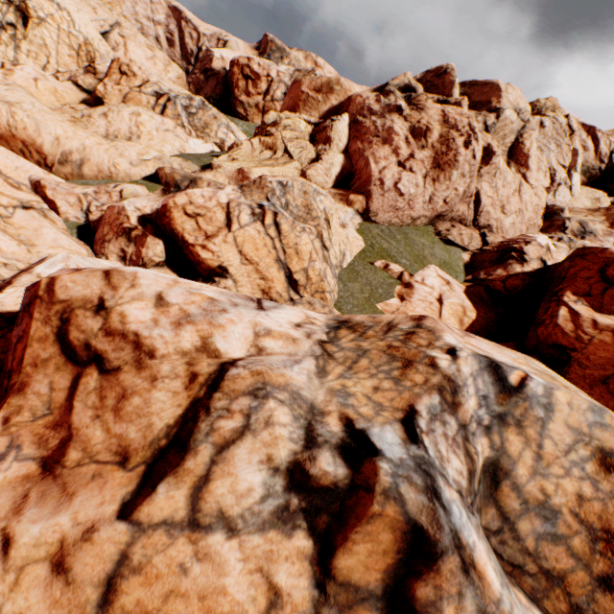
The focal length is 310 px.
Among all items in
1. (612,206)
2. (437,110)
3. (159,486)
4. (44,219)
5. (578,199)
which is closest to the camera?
(159,486)

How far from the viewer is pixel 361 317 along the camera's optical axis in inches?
229

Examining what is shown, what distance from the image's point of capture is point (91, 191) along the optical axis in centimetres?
1073

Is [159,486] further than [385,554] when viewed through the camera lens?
Yes

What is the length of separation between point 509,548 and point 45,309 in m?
6.97

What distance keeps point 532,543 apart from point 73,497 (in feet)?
17.7

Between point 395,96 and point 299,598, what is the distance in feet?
66.9

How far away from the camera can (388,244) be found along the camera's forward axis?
13289 mm

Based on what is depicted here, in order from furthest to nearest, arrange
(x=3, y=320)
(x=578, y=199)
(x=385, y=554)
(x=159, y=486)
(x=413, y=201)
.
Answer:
1. (x=578, y=199)
2. (x=413, y=201)
3. (x=3, y=320)
4. (x=159, y=486)
5. (x=385, y=554)

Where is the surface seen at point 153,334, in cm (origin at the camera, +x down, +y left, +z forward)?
(38, 215, 428)

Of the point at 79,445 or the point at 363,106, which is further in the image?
the point at 363,106

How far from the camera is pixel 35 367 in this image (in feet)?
14.2

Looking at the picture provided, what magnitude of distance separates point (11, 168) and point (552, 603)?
53.4ft

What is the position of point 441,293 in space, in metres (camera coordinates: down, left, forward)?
(-0.54, -5.22, 11.89)

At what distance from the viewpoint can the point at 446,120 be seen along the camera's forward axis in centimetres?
1508

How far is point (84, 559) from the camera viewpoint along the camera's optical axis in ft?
9.71

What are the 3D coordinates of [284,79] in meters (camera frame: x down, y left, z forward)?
(-47.34, 4.68, 63.78)

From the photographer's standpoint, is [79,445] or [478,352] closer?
[79,445]

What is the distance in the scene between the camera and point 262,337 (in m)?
4.61

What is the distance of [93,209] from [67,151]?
8.85 ft

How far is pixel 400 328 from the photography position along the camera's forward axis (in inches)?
207

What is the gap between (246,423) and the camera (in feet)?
11.7

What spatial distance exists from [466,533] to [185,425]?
10.6ft
